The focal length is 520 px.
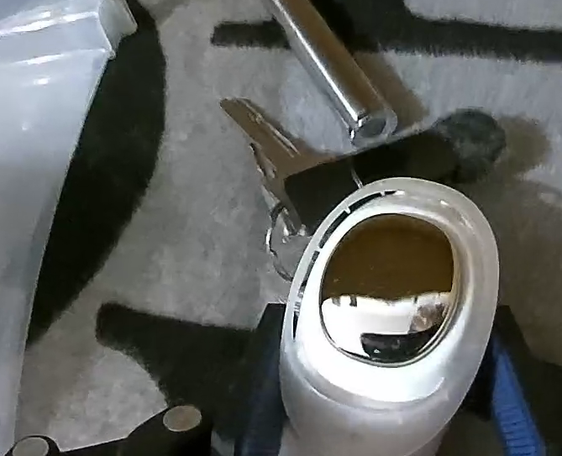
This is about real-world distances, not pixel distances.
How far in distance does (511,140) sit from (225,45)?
0.355 ft

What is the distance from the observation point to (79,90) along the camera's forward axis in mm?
193

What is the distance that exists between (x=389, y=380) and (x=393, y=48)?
118mm

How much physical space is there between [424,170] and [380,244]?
0.039 metres

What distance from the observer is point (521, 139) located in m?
0.142

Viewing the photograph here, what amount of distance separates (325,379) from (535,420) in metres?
0.040

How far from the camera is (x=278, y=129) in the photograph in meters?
0.163

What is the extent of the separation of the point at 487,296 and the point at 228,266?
2.97 inches

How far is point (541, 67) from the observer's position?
15.0 cm

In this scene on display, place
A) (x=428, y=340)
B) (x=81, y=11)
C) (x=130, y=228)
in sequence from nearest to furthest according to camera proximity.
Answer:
1. (x=428, y=340)
2. (x=130, y=228)
3. (x=81, y=11)

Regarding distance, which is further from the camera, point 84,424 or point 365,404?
point 84,424

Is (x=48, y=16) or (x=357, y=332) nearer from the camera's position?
(x=357, y=332)

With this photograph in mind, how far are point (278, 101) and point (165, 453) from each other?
122 millimetres

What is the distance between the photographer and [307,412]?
0.098 metres

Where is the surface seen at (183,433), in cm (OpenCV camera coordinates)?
(-1.7, 3.3, 7.7)

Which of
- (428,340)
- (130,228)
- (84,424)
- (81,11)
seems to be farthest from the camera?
(81,11)

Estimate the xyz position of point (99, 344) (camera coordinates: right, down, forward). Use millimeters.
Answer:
(-55, 34, 145)

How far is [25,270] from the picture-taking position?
0.162 meters

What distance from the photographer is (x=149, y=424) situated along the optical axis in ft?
0.262

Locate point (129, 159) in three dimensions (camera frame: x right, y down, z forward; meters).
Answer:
(-0.053, -0.023, 0.172)

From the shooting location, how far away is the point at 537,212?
131mm

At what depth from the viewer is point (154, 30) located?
198 millimetres

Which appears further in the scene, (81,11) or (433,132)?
(81,11)
